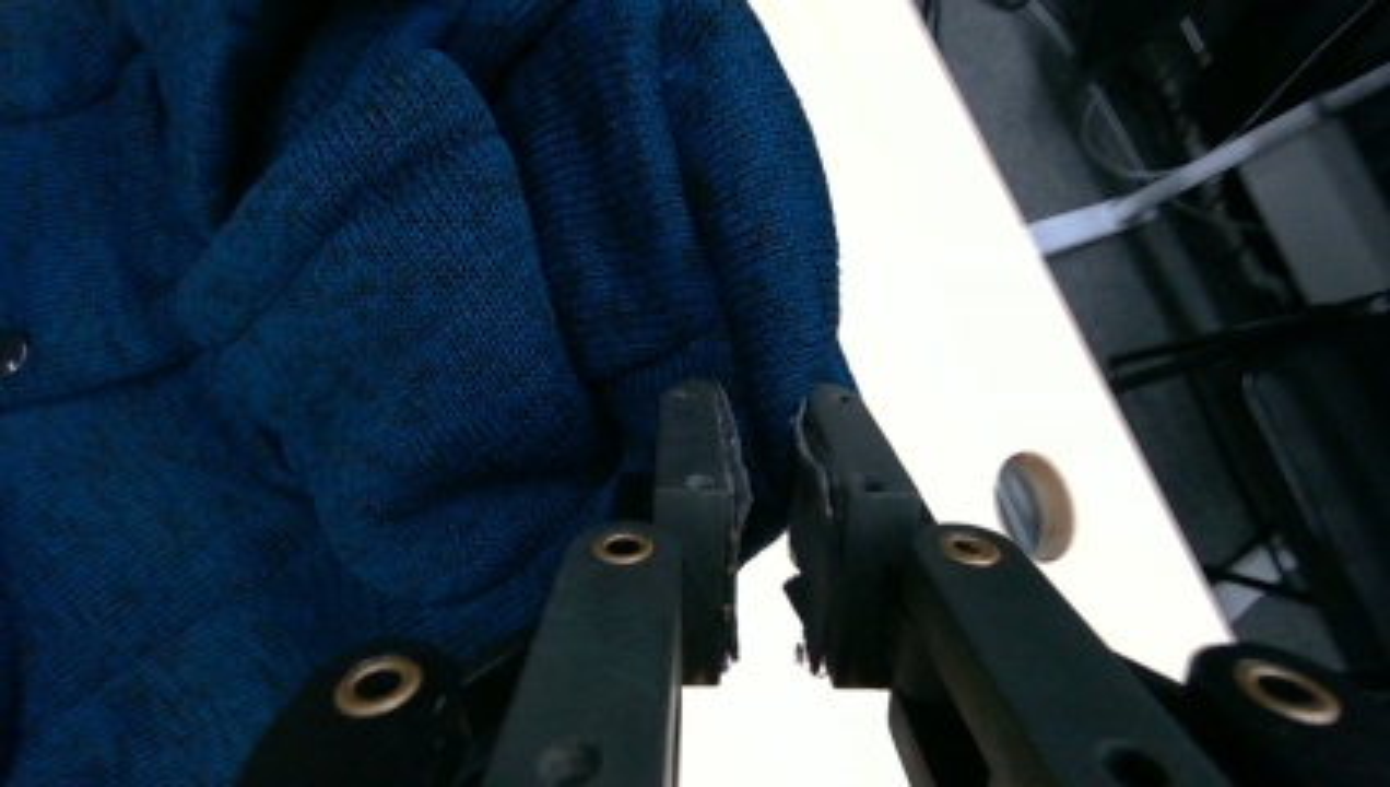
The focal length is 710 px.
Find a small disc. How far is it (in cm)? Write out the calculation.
Location: (1034, 503)
Endpoints: (1022, 455), (1049, 563)
Span in pixels = sqrt((1049 - 1022)^2 + (563 - 455)^2) = 111 px
Physical span: about 5.0 cm
Distance from the camera = focal length * physical span / span in pixels = 710 * 5.0 / 111 = 32.0 cm
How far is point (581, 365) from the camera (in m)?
0.132
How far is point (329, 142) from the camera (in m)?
0.112
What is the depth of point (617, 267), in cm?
12.9
